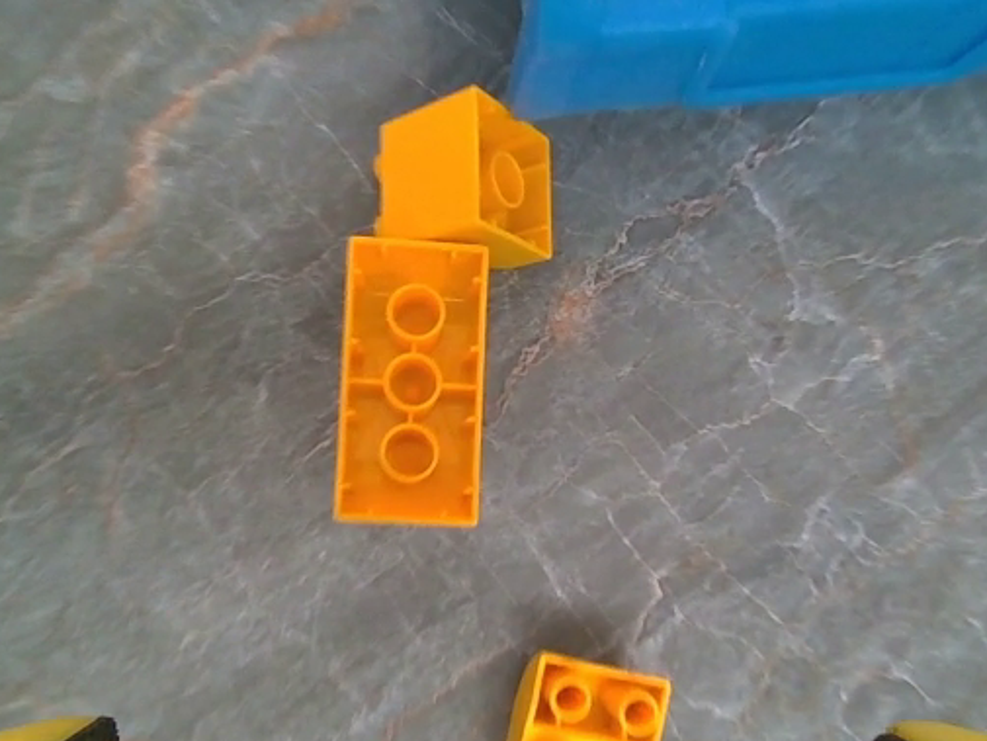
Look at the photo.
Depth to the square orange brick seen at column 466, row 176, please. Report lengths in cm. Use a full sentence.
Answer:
The distance from the camera to the square orange brick seen at column 466, row 176 is 17.0 cm.
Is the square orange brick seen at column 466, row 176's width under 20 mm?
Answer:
nope
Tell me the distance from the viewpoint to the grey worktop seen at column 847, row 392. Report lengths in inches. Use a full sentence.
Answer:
The grey worktop seen at column 847, row 392 lies at roughly 8.1 in from the camera.
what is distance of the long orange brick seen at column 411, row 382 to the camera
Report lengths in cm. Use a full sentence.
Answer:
Along the camera's viewing axis, the long orange brick seen at column 411, row 382 is 17.5 cm out.
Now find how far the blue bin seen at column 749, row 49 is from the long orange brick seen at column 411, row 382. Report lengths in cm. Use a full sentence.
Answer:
The long orange brick seen at column 411, row 382 and the blue bin seen at column 749, row 49 sit about 10.2 cm from each other.
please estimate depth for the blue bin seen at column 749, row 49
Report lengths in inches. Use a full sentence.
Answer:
In this image, the depth of the blue bin seen at column 749, row 49 is roughly 6.5 in.
